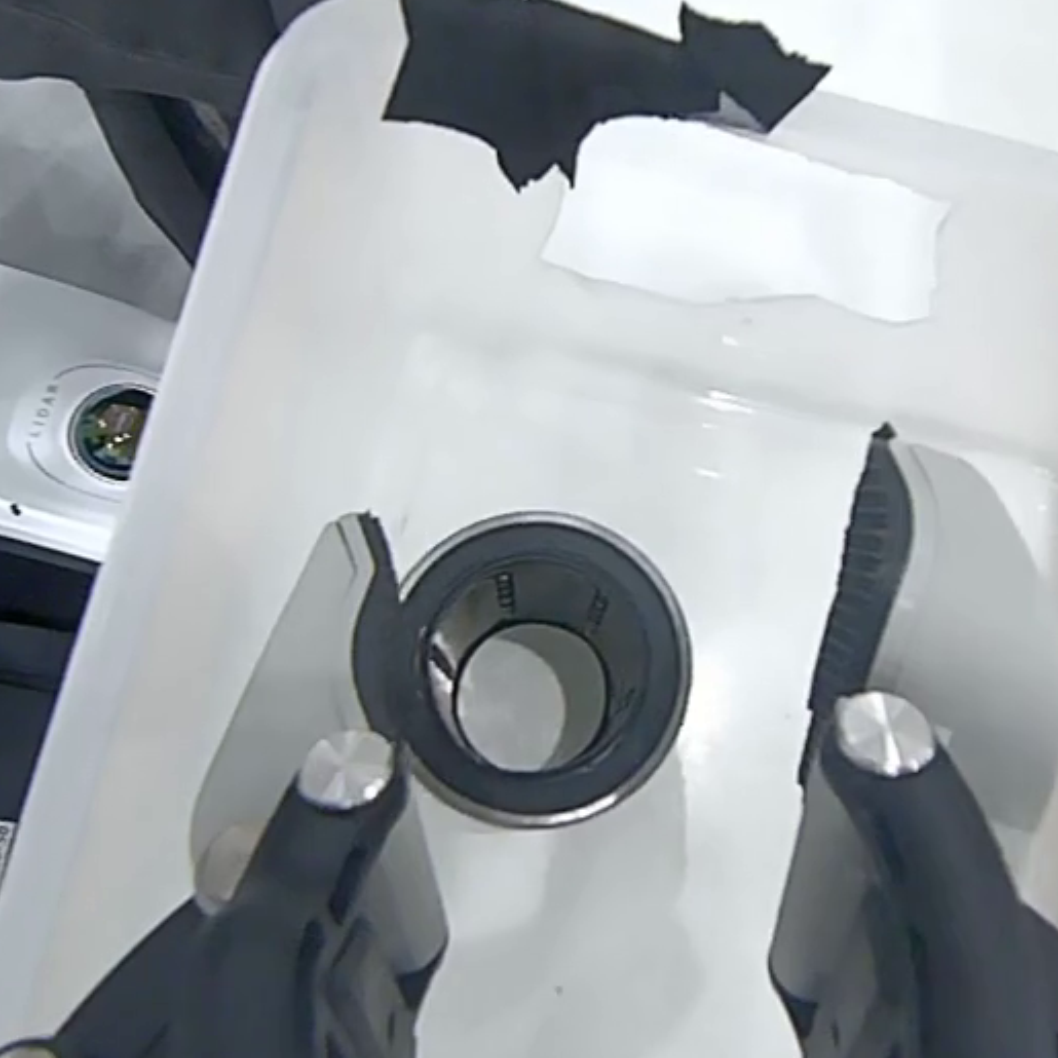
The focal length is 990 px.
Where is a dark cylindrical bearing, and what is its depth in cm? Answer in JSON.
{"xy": [543, 584], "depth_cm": 17.2}
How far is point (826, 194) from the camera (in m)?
0.172
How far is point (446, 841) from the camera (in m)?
0.216
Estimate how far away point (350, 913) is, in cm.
7.8
